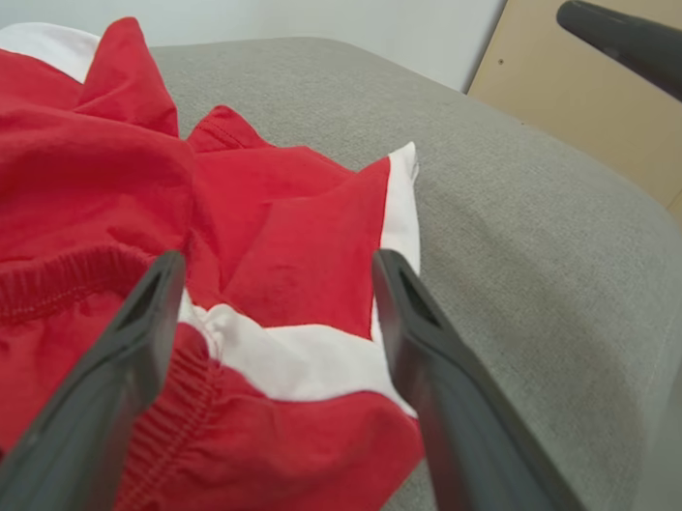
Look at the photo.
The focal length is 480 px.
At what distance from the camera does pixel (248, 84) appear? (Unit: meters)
approx. 0.392 m
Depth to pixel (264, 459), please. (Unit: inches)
approx. 4.8 in
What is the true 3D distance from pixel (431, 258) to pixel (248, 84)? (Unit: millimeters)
approx. 234 mm
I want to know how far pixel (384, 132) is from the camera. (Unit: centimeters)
approx. 38.4 cm
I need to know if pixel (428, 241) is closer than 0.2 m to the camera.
no
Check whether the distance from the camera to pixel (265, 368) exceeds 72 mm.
yes
